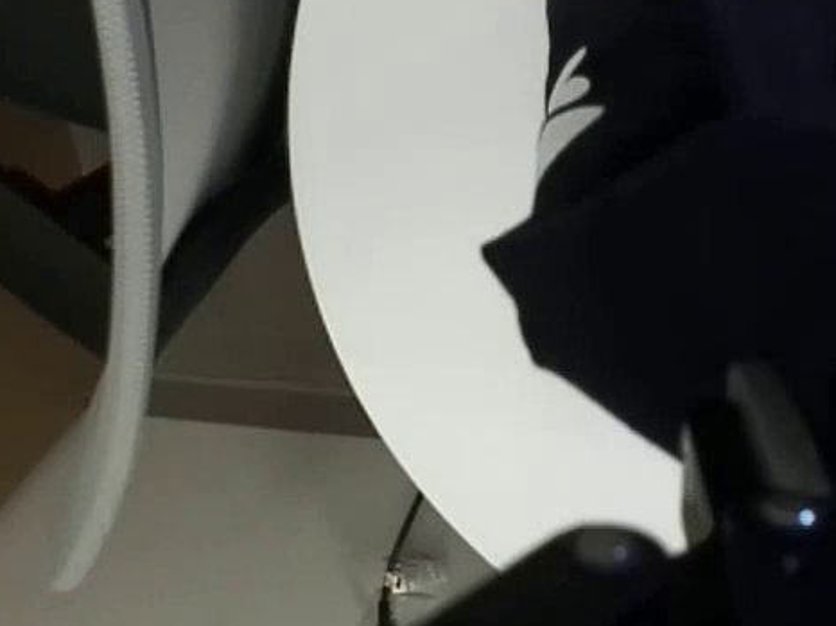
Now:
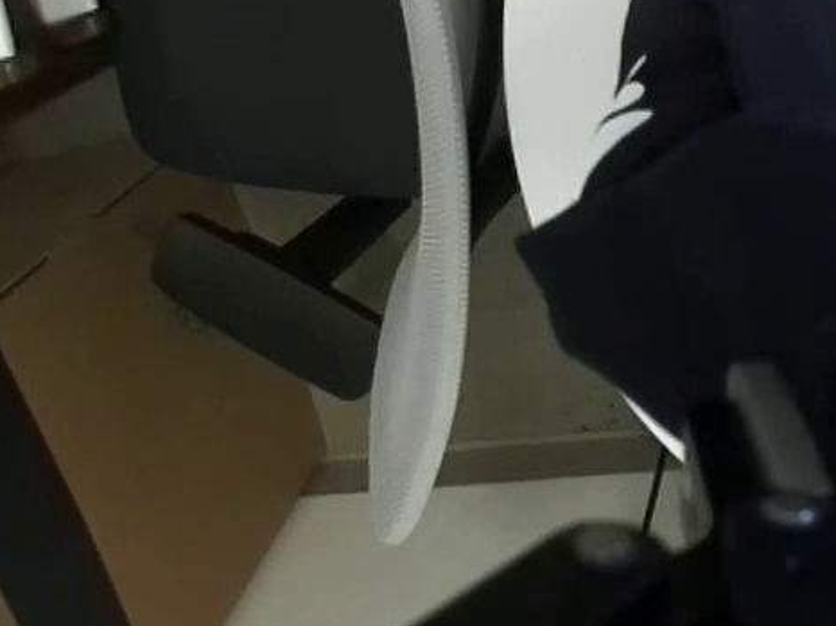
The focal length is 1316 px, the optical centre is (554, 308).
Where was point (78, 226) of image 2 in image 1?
out of view
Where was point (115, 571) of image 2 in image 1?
out of view
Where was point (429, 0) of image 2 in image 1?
[135, 72]
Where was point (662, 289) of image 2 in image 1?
moved
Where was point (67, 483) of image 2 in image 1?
out of view
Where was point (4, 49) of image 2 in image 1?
out of view
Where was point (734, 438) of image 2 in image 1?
on the gripper
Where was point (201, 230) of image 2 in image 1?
out of view
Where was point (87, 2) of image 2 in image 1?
out of view
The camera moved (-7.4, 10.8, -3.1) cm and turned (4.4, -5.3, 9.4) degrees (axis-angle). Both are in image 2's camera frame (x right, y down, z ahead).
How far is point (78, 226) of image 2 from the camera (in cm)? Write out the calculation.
Same point in image 1: out of view, so can't triangulate
Estimated depth ~ 151.4 cm
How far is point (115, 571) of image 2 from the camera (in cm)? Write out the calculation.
Same point in image 1: out of view, so can't triangulate
Estimated depth ~ 151.4 cm
